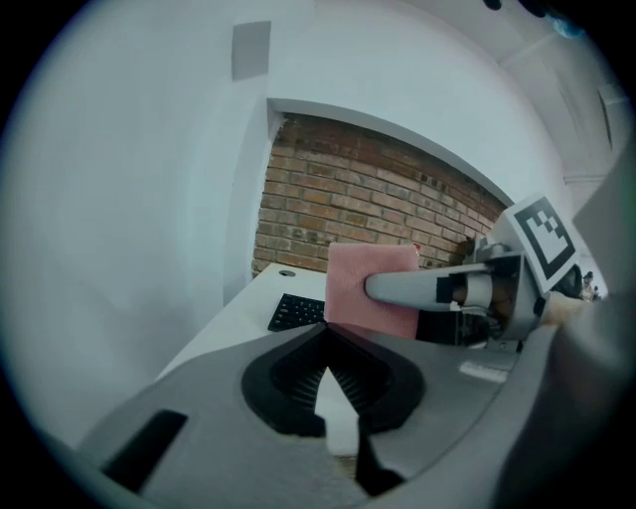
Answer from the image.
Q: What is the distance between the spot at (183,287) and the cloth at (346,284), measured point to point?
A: About 25.8 inches.
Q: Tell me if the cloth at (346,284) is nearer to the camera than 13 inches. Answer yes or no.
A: Yes
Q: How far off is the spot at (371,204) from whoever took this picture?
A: Close to 25.0 inches.
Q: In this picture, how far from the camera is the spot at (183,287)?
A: Roughly 18.0 inches.
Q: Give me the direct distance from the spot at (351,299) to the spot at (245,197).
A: Roughly 21.6 inches in a straight line.
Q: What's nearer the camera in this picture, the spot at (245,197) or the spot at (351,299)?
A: The spot at (351,299), it seems.
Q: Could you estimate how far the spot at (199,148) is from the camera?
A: 14.3 inches.
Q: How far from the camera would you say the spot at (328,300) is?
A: Somewhere near 5.8 inches.
